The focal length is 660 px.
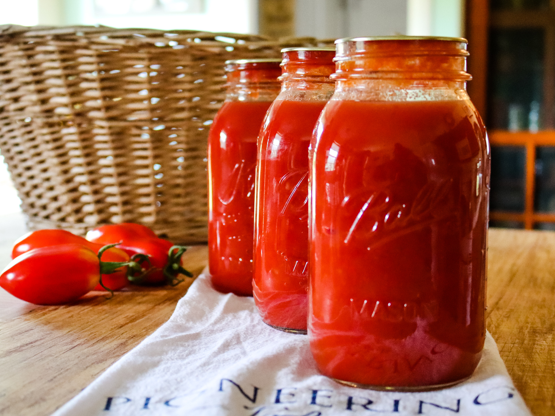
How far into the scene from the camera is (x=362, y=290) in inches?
20.0

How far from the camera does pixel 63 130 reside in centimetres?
102

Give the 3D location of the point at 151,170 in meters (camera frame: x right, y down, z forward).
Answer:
(-0.20, -0.06, 1.02)

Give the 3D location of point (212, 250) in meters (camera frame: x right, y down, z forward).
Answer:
(-0.08, 0.05, 0.81)

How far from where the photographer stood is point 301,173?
64 centimetres

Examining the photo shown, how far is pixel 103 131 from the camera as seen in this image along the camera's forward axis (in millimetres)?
998

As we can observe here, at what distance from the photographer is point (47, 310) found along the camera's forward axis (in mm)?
755

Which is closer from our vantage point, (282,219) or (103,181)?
(282,219)

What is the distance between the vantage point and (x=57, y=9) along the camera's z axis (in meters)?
4.62

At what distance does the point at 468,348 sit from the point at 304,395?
0.13m

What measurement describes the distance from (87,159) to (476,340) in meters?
0.69

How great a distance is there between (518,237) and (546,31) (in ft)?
8.26

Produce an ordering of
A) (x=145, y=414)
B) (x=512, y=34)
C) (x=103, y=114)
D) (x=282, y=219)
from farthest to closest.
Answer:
(x=512, y=34) > (x=103, y=114) > (x=282, y=219) > (x=145, y=414)

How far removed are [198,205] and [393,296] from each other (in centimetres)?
64

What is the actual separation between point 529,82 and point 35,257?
3.16m

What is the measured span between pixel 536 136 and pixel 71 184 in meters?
2.77

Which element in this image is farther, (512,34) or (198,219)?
(512,34)

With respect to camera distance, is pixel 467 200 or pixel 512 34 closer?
pixel 467 200

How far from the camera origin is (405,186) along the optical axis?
490 mm

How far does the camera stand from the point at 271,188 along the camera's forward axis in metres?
0.65

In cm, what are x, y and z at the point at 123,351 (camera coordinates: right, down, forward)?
(-14, 13, 61)

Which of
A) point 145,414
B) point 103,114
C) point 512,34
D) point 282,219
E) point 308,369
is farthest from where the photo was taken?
point 512,34

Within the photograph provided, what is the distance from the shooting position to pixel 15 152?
43.1 inches
